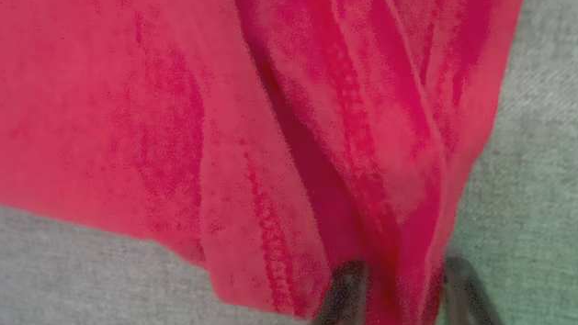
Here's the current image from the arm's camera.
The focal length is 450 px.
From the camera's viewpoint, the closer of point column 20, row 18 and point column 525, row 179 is point column 525, row 179.
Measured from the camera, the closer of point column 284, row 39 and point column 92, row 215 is point column 284, row 39.
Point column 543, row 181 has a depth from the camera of 8.4 cm.
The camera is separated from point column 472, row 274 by 8.1 cm.
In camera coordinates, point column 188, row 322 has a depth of 12.2 cm.
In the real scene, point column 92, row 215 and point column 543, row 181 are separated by 10.5 cm, point to point.
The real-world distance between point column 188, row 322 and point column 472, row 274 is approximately 7.5 cm.
